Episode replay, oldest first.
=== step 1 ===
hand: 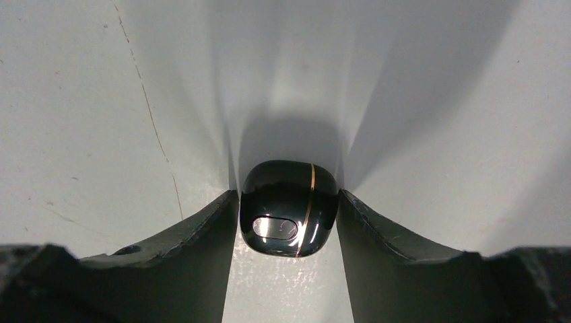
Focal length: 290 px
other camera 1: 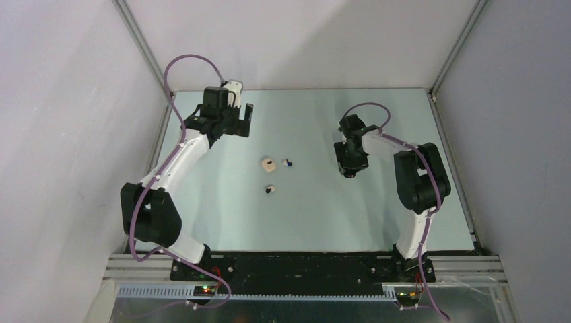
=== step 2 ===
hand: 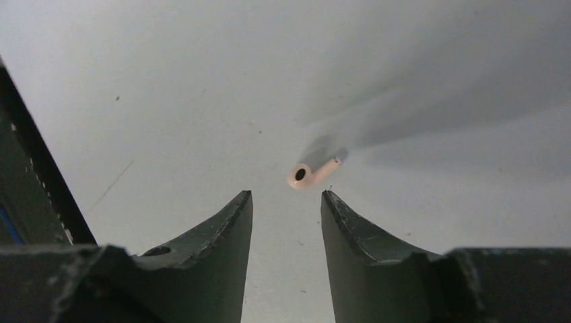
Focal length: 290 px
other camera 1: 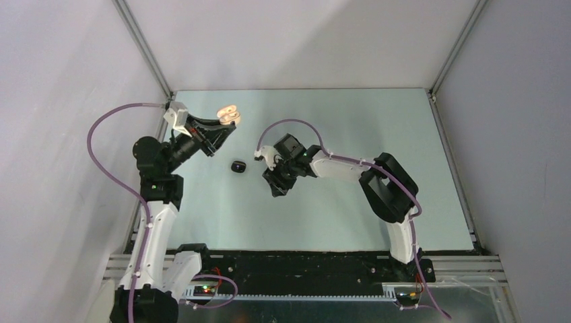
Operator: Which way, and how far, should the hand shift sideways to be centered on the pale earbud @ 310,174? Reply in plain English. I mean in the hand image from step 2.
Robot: The arm's lateral step to align the jaws with the pale earbud @ 310,174 is 0.6 inches to the right.
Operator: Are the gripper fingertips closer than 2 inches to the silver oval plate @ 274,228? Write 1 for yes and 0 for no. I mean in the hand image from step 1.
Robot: 1
